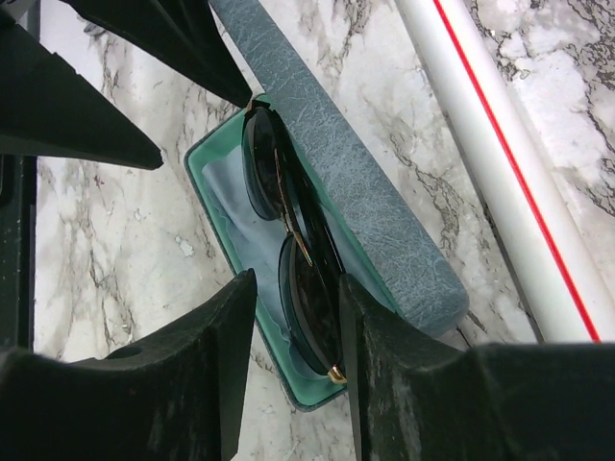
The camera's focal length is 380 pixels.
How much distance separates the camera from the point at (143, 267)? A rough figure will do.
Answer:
Roughly 0.25 m
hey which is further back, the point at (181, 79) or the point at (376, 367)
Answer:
The point at (181, 79)
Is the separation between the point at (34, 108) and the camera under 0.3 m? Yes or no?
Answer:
Yes
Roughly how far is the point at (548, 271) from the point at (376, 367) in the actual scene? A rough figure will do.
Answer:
Roughly 0.10 m
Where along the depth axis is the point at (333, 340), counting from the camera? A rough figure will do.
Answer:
Roughly 0.16 m
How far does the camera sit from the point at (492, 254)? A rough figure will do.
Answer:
Roughly 0.16 m
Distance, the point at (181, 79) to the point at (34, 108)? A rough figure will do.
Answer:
Roughly 0.15 m
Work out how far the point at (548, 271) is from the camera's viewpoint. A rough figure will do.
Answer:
Roughly 0.13 m
